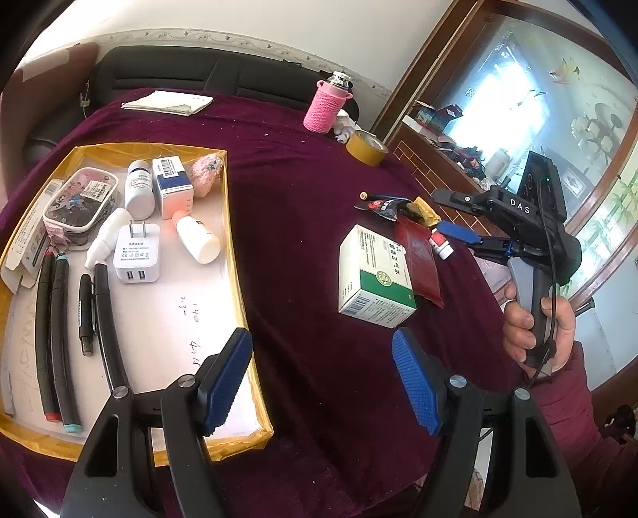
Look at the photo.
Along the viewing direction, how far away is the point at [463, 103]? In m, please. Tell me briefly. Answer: Somewhere near 1.109 meters.
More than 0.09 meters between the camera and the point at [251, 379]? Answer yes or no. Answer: yes
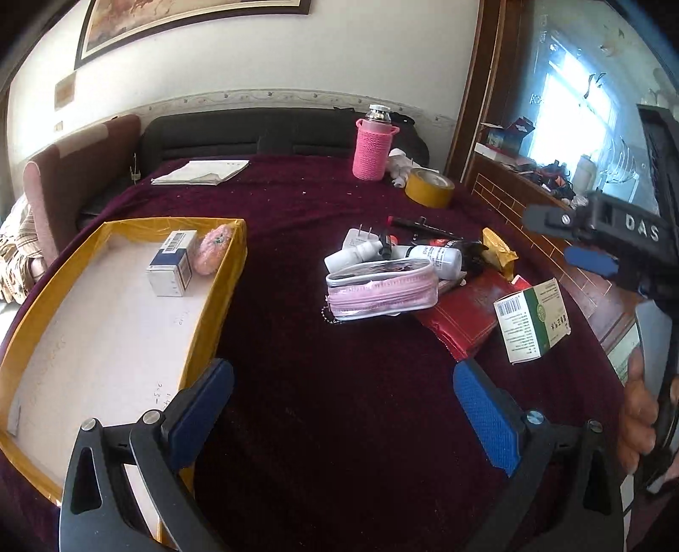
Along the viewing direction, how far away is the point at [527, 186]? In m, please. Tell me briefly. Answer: Somewhere near 0.852 meters.
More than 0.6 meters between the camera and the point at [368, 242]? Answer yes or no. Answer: no
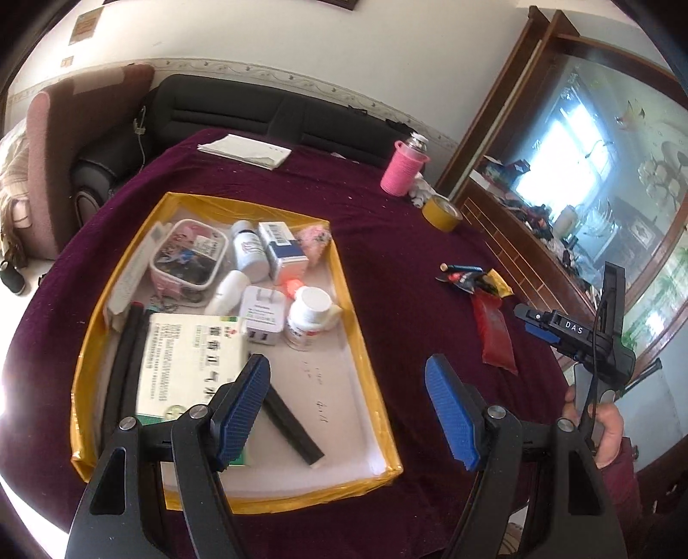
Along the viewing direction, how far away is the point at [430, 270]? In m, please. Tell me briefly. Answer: Somewhere near 0.455 meters.
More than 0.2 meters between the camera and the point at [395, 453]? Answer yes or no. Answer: no
